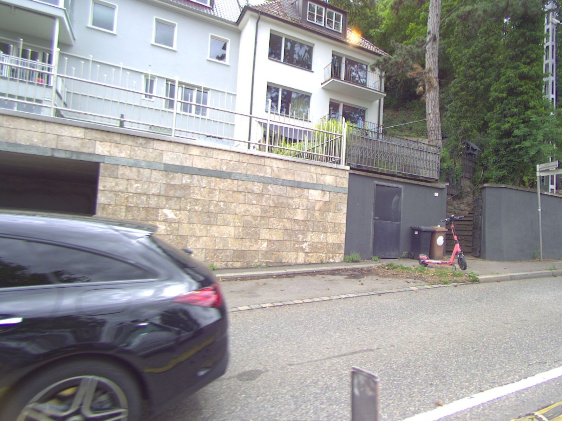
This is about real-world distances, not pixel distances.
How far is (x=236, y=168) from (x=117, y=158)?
2386 millimetres

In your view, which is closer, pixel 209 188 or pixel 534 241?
pixel 209 188

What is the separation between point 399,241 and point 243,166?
16.5ft

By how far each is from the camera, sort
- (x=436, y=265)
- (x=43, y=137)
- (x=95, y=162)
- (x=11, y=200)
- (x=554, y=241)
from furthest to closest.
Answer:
(x=11, y=200) → (x=554, y=241) → (x=436, y=265) → (x=95, y=162) → (x=43, y=137)

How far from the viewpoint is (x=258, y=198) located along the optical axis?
8.10 m

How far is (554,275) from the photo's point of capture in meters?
7.86

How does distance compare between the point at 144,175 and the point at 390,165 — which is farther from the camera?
the point at 390,165

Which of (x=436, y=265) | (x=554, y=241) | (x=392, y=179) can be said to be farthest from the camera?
(x=554, y=241)

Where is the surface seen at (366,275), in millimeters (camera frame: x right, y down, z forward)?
(1827, 1332, 7304)

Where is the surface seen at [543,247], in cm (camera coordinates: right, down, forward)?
(847, 113, 1067)

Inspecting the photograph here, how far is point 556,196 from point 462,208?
3.35 metres

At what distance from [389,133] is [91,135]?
7.42 m

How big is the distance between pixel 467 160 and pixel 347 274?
1005 centimetres

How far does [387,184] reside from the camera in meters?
9.71

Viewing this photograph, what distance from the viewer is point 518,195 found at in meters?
10.3

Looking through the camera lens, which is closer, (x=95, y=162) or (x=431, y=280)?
(x=431, y=280)

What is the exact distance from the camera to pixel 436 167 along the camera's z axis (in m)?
10.7

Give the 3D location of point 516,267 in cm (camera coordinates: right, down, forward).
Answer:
(582, 136, 821)

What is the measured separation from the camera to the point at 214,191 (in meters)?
7.68

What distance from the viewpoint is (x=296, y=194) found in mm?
8459

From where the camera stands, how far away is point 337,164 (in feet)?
29.4

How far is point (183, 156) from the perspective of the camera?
24.4 ft

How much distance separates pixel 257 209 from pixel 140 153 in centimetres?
270
